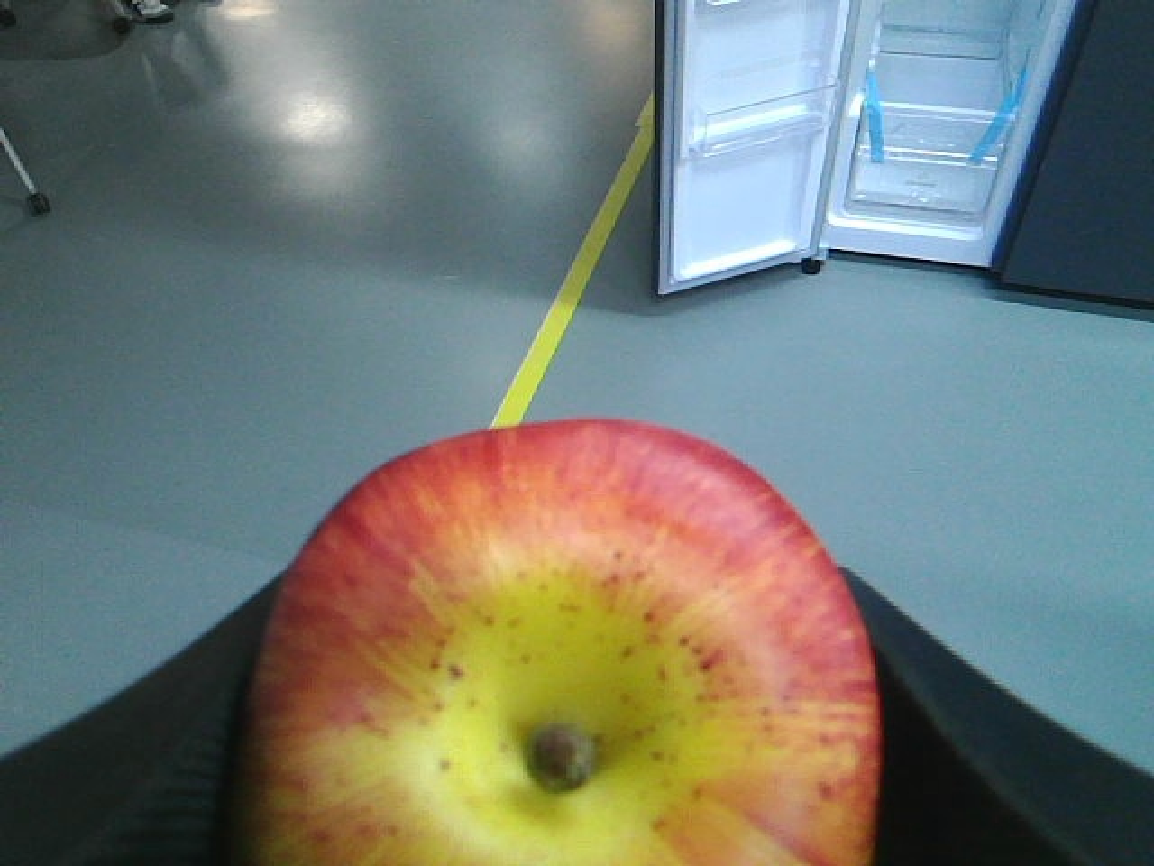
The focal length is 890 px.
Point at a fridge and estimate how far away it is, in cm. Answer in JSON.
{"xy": [826, 125], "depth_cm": 173.5}
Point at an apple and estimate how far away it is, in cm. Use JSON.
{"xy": [563, 641], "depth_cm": 8.7}
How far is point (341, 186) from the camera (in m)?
2.419
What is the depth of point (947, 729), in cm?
8.0
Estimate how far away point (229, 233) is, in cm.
229.4
